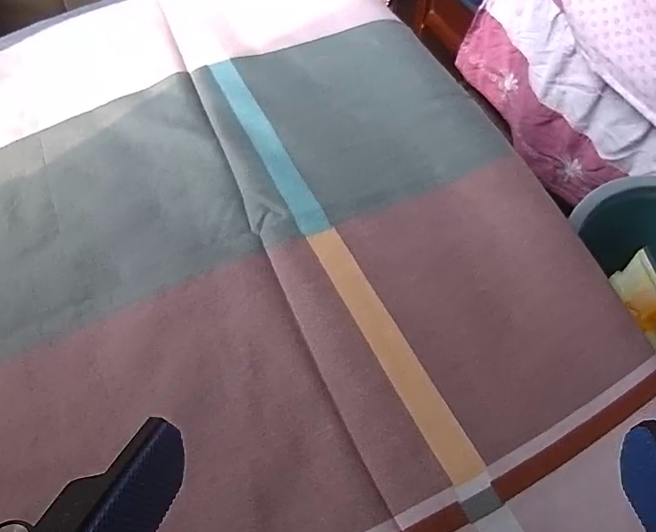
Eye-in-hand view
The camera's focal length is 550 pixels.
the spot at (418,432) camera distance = 8 in
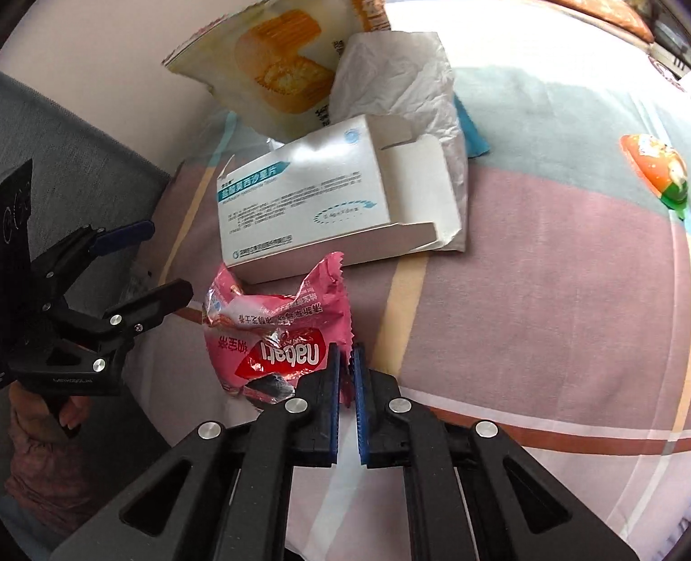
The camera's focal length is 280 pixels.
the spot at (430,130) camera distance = 5 in
